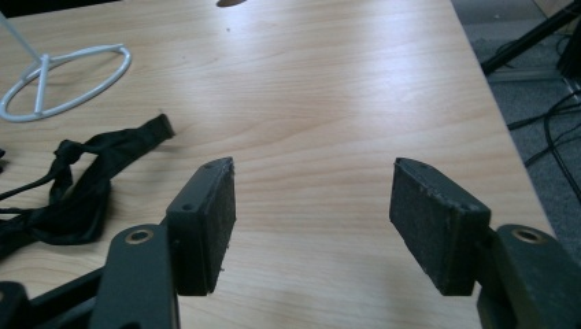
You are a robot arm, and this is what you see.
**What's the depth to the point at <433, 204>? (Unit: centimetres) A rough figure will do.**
8 cm

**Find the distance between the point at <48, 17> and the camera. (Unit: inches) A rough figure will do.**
21 in

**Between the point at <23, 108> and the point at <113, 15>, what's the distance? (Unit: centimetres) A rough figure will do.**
24 cm

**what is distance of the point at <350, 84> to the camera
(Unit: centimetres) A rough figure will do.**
22 cm

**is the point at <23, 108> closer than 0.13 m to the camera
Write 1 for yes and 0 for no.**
0

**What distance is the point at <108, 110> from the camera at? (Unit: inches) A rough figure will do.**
10 in

